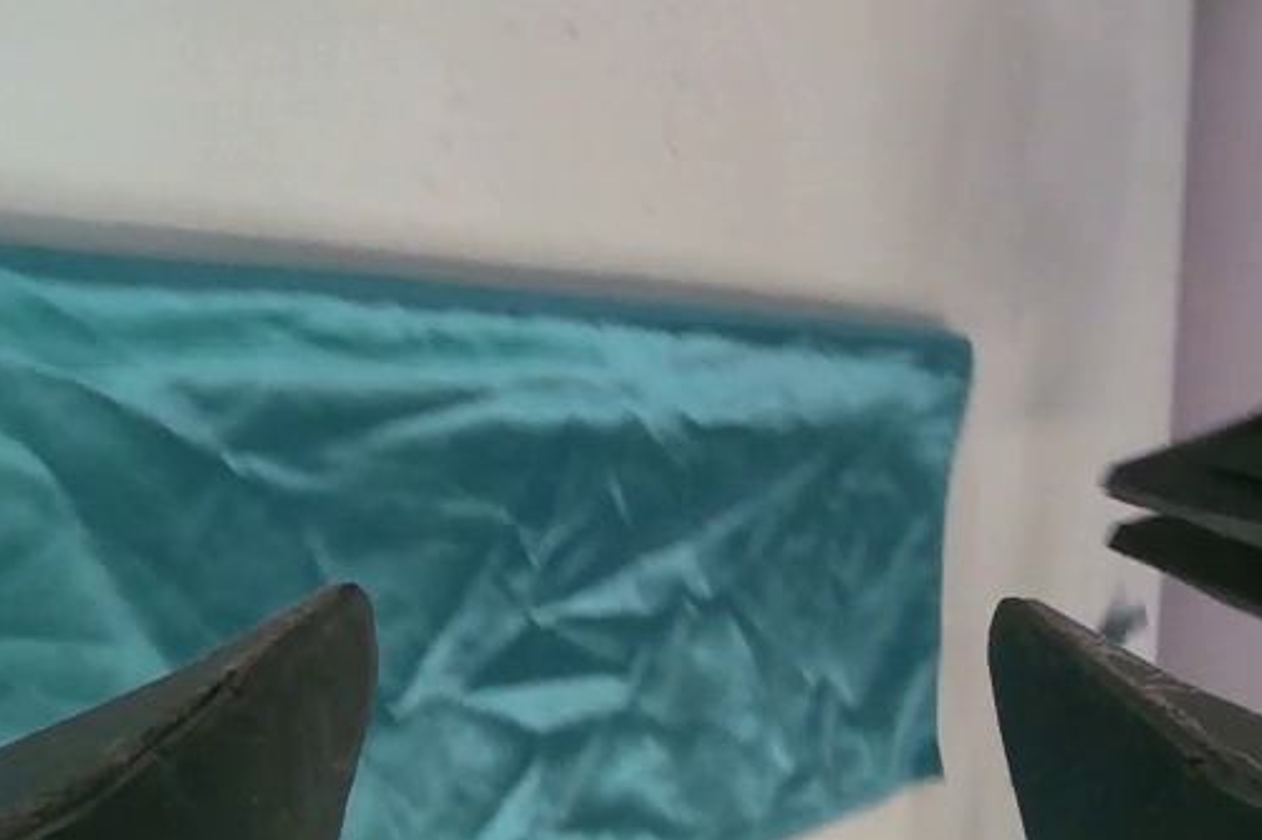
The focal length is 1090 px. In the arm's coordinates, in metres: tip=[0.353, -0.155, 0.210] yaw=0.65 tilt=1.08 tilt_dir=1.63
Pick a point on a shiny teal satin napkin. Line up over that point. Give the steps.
Shiny teal satin napkin: at (112, 445)
Where the gripper would land: (144, 529)
Gap right in the picture ≈ -0.008 m
Gap up in the picture ≈ 0.022 m
Picture right, in the arm's axes = (cos(yaw), sin(yaw)) = (cos(0.65), sin(0.65)) = (0.796, 0.605)
Picture up, in the arm's axes = (-sin(yaw), cos(yaw)) = (-0.605, 0.796)
Move = gap right * picture right + gap up * picture up = -0.008 * (0.796, 0.605) + 0.022 * (-0.605, 0.796) = (-0.020, 0.013) m
Target = tip + move = (0.353, -0.155) + (-0.020, 0.013) = (0.333, -0.142) m
Length of the move = sqrt((-0.020)^2 + 0.013^2) = 0.024 m
Lined up already (within 0.02 m)? 0.024 >= 0.02, so no
